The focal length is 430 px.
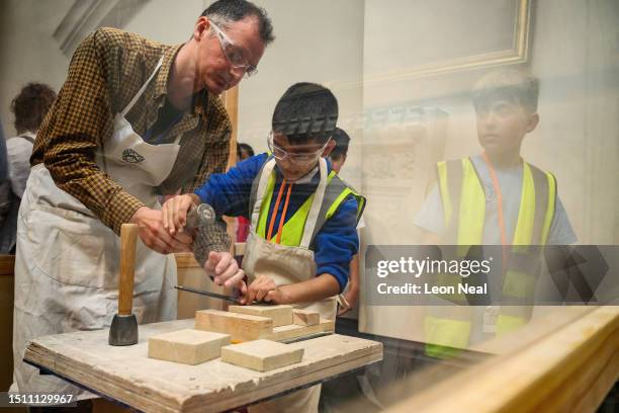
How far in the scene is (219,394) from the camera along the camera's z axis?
56cm

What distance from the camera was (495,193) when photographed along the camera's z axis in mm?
921

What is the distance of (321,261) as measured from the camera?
83 centimetres

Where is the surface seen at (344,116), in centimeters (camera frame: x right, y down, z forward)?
(7, -18, 89)

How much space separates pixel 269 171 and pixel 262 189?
4 cm

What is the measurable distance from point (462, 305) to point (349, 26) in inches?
24.4

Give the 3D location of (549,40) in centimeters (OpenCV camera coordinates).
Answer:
(55, -38, 99)

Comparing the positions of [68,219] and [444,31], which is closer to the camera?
[68,219]

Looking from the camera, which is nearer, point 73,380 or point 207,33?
point 73,380

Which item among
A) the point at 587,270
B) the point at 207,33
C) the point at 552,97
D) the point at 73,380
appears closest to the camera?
the point at 73,380

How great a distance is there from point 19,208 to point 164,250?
10.5 inches

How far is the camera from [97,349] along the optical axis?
0.68 metres

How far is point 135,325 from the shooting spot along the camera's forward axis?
28.4 inches

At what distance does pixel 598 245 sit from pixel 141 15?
50.8 inches

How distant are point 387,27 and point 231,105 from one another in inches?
14.4

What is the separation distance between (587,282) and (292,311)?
902mm

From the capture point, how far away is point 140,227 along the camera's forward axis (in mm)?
749

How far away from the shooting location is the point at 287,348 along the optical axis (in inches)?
26.5

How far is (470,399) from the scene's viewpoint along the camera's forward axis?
0.61 m

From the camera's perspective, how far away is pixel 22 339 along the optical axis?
2.33 ft

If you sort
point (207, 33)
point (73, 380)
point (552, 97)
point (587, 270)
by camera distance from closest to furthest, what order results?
1. point (73, 380)
2. point (207, 33)
3. point (552, 97)
4. point (587, 270)

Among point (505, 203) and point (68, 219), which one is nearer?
point (68, 219)

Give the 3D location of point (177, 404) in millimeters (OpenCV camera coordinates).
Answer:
(-158, 236, 517)
